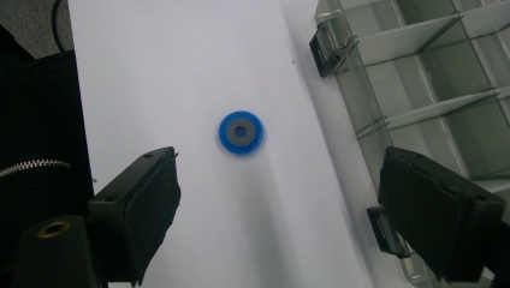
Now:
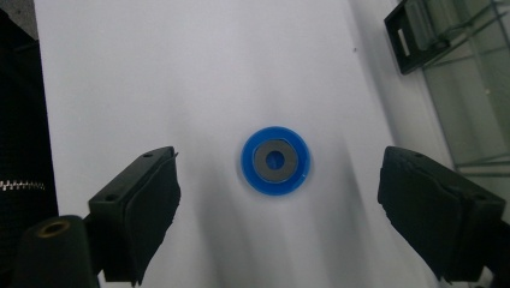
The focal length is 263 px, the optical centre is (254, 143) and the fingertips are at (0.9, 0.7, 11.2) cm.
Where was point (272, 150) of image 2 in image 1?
[238, 125]
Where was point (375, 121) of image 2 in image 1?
[307, 108]
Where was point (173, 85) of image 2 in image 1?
[173, 86]
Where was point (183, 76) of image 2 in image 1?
[179, 80]
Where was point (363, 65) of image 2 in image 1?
[298, 72]
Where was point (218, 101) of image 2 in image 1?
[202, 95]
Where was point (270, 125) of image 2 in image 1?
[237, 109]
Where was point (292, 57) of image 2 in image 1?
[251, 66]
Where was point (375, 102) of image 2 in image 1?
[306, 96]
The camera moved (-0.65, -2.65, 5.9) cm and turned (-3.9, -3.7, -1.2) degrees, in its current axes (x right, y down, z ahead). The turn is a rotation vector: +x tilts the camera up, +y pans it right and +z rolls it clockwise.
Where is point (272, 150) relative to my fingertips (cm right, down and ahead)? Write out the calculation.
In image 1: (238, 125)
Lens distortion: small
With the camera's turn undone = (238, 125) rotated by (3.9, 3.7, 1.2) degrees = (256, 107)
Disparity in y = 107 - 150 = -43 px
Pixels from centre = 107 - 143 = -36 px
Depth = (focal length · move down - pixels from centre · move ahead) / disparity = (263 · (-2.65) - (-36) · 5.9) / (-43) = (-696.95 - (-212.4)) / (-43) = -484.55 / (-43) = 11.3 cm
Right of the camera = (x - centre x) · depth / focal length = (272 - 254) · 11.3 / 263 = 0.8 cm
Down from the camera = (y - centre y) · depth / focal length = (150 - 143) · 11.3 / 263 = 0.3 cm
Offset = (right, down, depth) - fingertips = (0.8, 0.3, 11.3) - (0.9, 0.7, 11.2) = (-0.1, -0.4, 0.1) cm
Would the fingertips close on that exact spot? yes
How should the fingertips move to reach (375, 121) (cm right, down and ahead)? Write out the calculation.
In image 1: (307, 108)
Lens distortion: small
With the camera's turn undone = (307, 108) rotated by (3.9, 3.7, 1.2) degrees = (327, 90)
Disparity in x = 327 - 375 = -48 px
Pixels from centre = 327 - 254 = 73 px
Depth = (focal length · move right - pixels from centre · move ahead) / disparity = (263 · (-0.65) - 73 · 5.9) / (-48) = (-170.95 - 430.7) / (-48) = -601.65 / (-48) = 12.5 cm
Right of the camera = (x - centre x) · depth / focal length = (375 - 254) · 12.5 / 263 = 5.8 cm
Down from the camera = (y - centre y) · depth / focal length = (121 - 143) · 12.5 / 263 = -1.0 cm
Offset = (right, down, depth) - fingertips = (5.8, -1.0, 12.5) - (0.9, 0.7, 11.2) = (4.9, -1.7, 1.3) cm
Would the fingertips close on that exact spot? no
